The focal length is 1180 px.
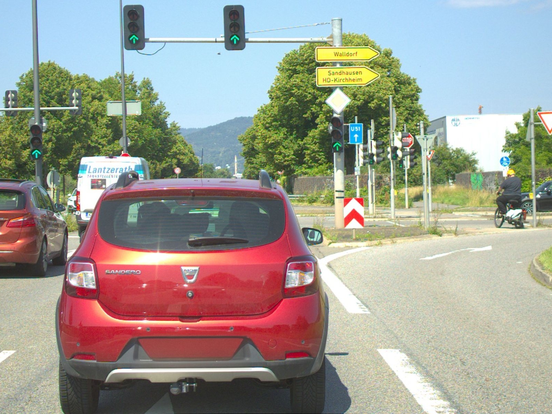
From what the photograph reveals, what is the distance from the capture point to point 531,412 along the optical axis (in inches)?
315

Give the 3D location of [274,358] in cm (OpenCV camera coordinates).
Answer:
(-1, 90, 705)

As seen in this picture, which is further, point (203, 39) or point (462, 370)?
point (203, 39)

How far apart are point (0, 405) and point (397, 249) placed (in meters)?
19.1

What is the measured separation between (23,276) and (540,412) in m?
12.5

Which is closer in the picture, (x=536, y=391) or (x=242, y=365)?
(x=242, y=365)

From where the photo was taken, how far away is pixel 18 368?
9715 mm

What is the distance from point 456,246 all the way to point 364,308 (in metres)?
14.0

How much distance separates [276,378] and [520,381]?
2797 millimetres

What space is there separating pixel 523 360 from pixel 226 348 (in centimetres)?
404

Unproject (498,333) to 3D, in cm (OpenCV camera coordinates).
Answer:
(226, 127, 1205)

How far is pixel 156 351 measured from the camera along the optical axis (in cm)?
676

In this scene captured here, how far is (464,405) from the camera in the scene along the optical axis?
8.18 m

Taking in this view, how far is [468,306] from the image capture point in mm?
14610

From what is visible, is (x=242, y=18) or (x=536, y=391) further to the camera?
(x=242, y=18)

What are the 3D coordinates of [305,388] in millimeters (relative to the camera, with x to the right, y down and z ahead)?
(186, 1120, 7364)

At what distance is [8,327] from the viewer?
1243cm

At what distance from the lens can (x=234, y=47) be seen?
3686 cm

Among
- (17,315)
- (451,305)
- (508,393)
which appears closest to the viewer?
(508,393)

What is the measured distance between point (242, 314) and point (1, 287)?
10.9m

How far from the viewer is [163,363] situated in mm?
7233

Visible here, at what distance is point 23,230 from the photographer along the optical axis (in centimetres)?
1842

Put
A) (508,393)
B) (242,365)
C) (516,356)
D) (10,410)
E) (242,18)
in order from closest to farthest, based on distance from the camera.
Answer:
(242,365) → (10,410) → (508,393) → (516,356) → (242,18)
